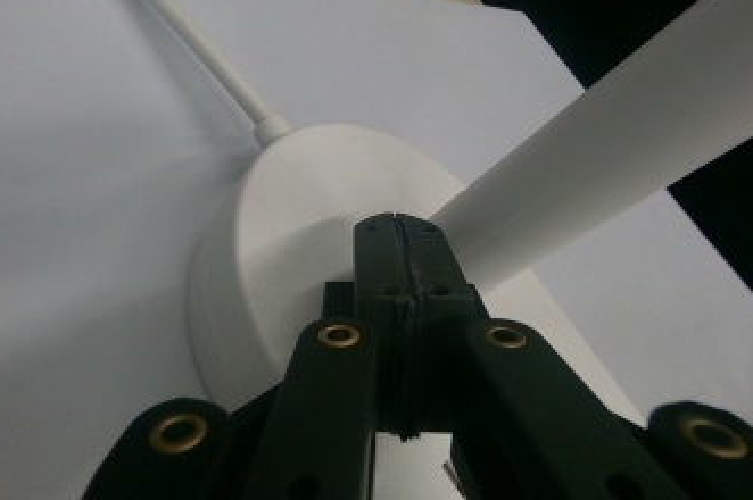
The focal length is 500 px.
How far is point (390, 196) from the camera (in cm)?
13.5
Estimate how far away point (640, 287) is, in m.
0.28
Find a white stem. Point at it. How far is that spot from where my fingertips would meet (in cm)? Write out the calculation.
Where the fingertips would meet: pixel (390, 260), depth ≈ 11.4 cm
White stem: pixel (731, 69), depth ≈ 7.0 cm
Forward = object depth - fingertip depth = 7.0 - 11.4 = -4.4 cm
Right of the fingertips ≈ 4.5 cm
Down from the fingertips ≈ -3.0 cm
Straight-line distance = √(forward² + right² + down²) = √((-4.4)² + 4.5² + (-3.0)²) = 7.0 cm
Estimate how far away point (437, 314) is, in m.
0.07
